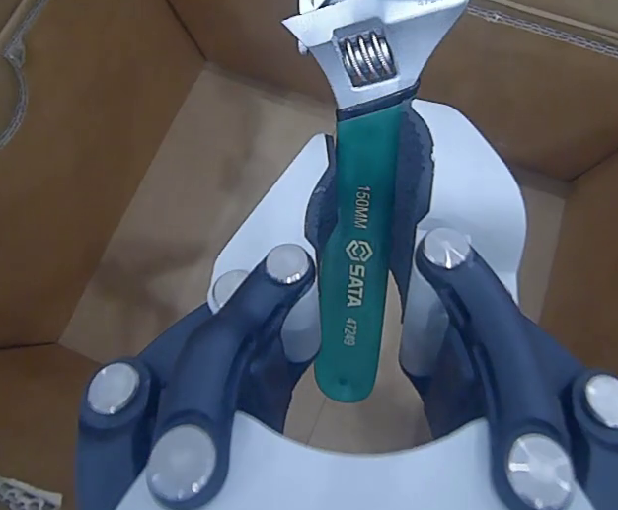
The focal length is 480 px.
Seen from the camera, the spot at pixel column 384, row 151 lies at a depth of 0.12 meters.
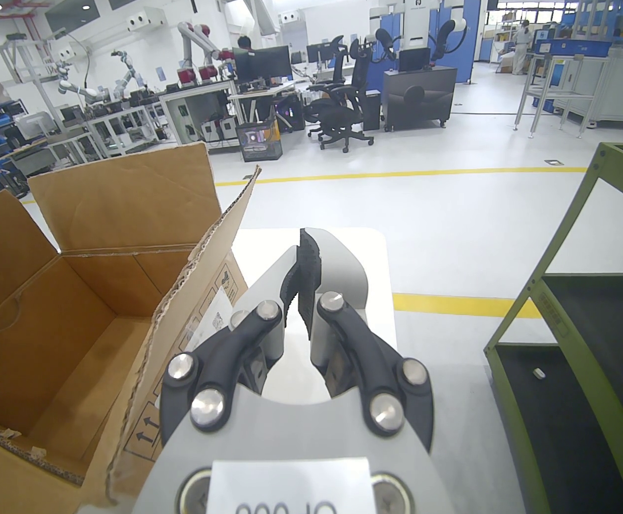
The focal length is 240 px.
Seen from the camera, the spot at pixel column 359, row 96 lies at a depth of 2.79 meters.
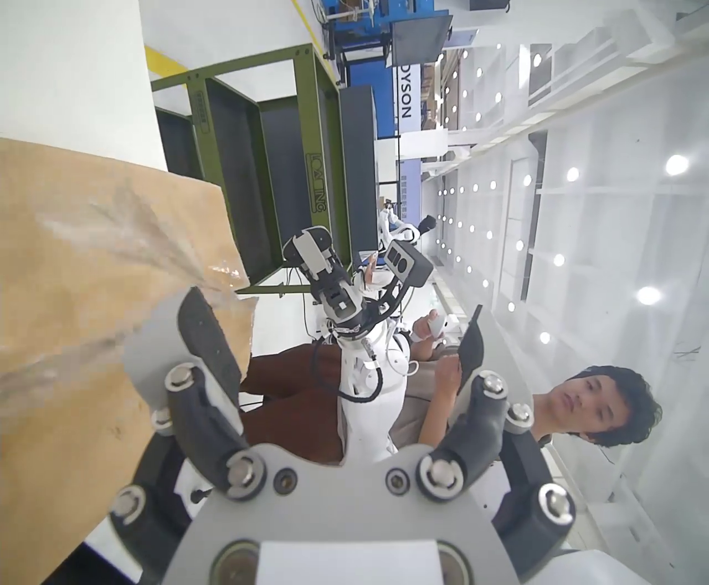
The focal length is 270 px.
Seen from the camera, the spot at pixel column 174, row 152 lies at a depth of 1.06 meters.
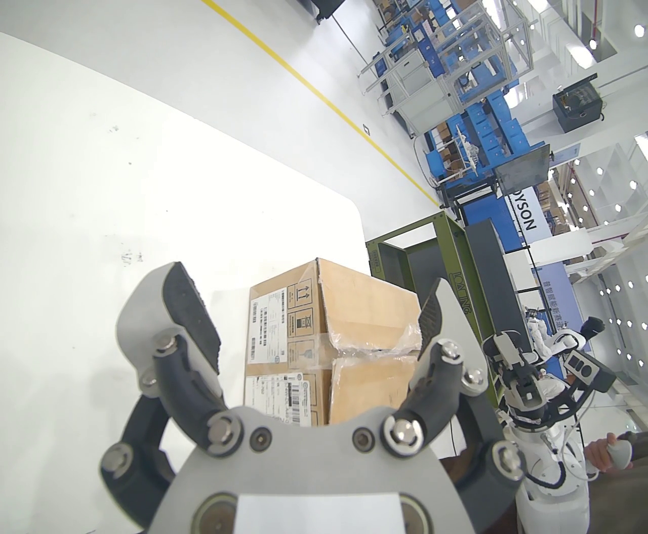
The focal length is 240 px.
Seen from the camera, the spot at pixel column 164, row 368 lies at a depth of 0.07 meters.
